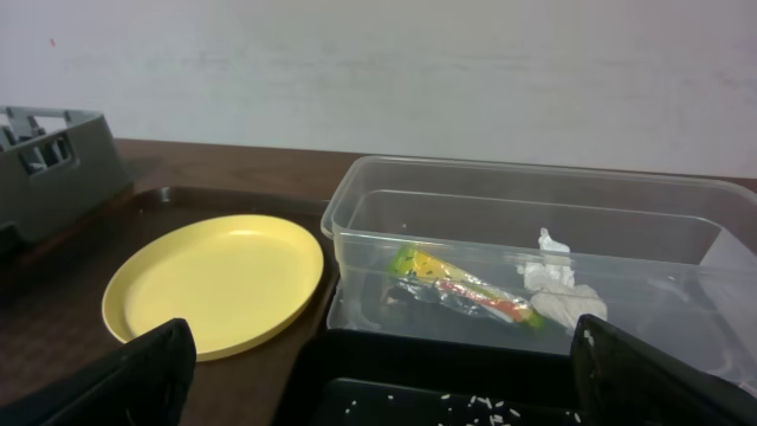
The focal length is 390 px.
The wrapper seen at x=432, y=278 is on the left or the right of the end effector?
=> right
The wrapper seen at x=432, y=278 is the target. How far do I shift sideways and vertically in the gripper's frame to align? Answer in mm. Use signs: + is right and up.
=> (40, -88)
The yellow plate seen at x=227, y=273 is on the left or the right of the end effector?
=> left
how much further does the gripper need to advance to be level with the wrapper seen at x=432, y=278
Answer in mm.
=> 161
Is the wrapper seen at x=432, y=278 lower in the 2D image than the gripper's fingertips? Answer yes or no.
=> no
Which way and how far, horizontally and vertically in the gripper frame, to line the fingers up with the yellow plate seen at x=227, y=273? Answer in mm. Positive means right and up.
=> (-142, -135)
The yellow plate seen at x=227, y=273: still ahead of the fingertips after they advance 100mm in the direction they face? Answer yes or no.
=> yes
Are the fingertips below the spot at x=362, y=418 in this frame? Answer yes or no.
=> no
